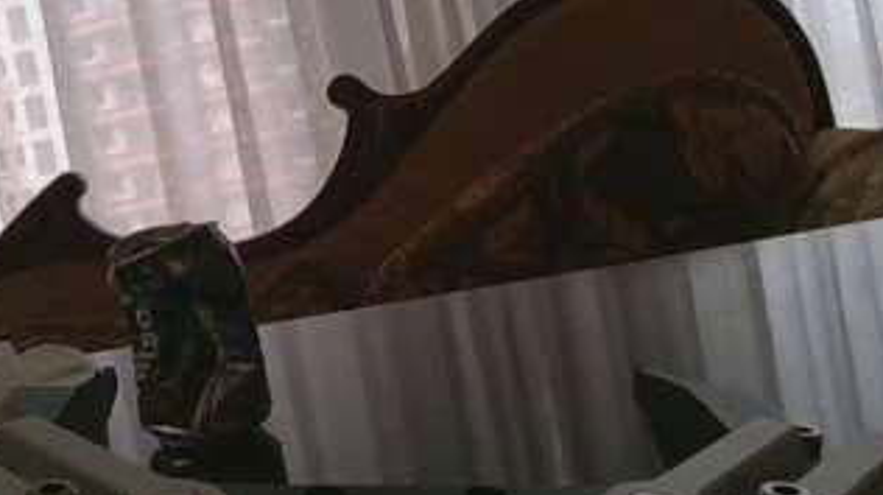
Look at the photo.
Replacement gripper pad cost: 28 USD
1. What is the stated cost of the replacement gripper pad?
28 USD
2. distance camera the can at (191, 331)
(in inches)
Around 19.4 inches
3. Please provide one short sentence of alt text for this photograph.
A dented dark can stands on a reflective surface between gripper fingers, with carved furniture and sheer curtains behind it.
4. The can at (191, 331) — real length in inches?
Around 3.7 inches
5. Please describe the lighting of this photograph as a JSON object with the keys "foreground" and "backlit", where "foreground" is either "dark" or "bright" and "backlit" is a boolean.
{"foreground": "dark", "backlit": true}
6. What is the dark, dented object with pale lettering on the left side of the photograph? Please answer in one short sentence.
It is a drink can.
